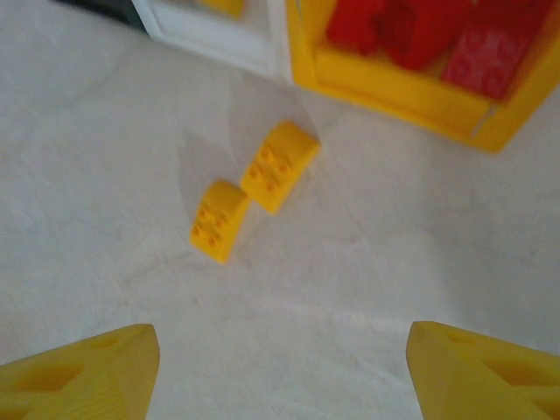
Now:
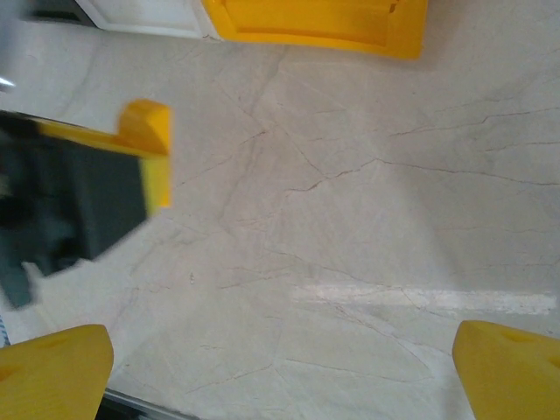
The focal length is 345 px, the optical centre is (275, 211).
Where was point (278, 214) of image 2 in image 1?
[307, 259]
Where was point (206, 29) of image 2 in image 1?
[280, 70]
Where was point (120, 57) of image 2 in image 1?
[157, 64]
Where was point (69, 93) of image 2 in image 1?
[85, 85]
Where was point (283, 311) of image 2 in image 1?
[293, 353]
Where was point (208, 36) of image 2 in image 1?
[281, 77]
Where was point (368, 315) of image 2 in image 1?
[383, 370]
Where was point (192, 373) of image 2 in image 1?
[175, 398]
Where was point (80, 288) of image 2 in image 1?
[53, 290]
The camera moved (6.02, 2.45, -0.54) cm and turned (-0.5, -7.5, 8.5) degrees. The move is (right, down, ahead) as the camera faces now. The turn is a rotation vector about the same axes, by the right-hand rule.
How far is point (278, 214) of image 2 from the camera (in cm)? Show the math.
In image 1: (307, 259)
Lens distortion: small
Without the rotation = (307, 259) rotated by (0.5, 7.5, -8.5) degrees = (360, 248)
Parallax in x = 360 − 278 = 82 px
Pixels from centre = 360 − 275 = 85 px
Depth = (focal length × move right − pixels from centre × move ahead) / parallax = (345 × 6.02 − 85 × (-0.54)) / 82 = (2076.9 − (-45.9)) / 82 = 2122.8 / 82 = 25.9 cm
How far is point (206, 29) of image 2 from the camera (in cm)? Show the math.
In image 1: (280, 70)
Lens distortion: small
Without the rotation = (280, 70) rotated by (0.5, 7.5, -8.5) degrees = (304, 63)
Parallax in x = 304 − 206 = 98 px
Pixels from centre = 304 − 275 = 29 px
Depth = (focal length × move right − pixels from centre × move ahead) / parallax = (345 × 6.02 − 29 × (-0.54)) / 98 = (2076.9 − (-15.66)) / 98 = 2092.56 / 98 = 21.4 cm
